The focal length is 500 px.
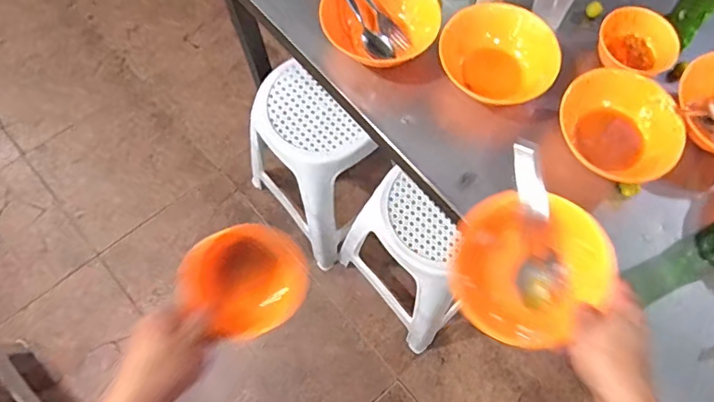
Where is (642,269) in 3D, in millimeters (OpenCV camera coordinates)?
(356, 85, 584)

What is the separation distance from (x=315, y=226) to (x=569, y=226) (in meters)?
0.803

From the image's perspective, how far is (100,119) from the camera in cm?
165.7

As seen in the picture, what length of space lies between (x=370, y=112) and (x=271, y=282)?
279 mm

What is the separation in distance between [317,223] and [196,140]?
0.610m

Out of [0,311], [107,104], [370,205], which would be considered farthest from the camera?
[107,104]

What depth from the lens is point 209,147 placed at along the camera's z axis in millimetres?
1599

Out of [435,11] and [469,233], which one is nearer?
[469,233]

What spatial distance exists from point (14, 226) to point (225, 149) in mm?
638

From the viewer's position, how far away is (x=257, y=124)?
116.4 centimetres

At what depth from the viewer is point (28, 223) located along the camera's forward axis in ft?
5.122

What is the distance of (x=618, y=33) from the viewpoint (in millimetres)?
694

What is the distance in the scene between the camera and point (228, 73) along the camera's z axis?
1711mm

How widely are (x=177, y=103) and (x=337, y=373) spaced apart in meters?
0.984

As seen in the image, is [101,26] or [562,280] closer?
[562,280]

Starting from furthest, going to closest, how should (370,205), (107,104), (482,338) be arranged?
(107,104), (482,338), (370,205)

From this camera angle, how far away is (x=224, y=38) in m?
1.739

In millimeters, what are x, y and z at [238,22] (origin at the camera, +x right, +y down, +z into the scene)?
(-241, -369, 1094)

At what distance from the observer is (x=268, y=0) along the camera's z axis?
81.8 cm

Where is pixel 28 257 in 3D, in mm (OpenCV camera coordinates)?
(-920, 164, 1509)

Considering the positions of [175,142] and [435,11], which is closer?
[435,11]

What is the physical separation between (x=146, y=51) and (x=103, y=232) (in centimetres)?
63.2

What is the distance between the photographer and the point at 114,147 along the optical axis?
162.4 cm
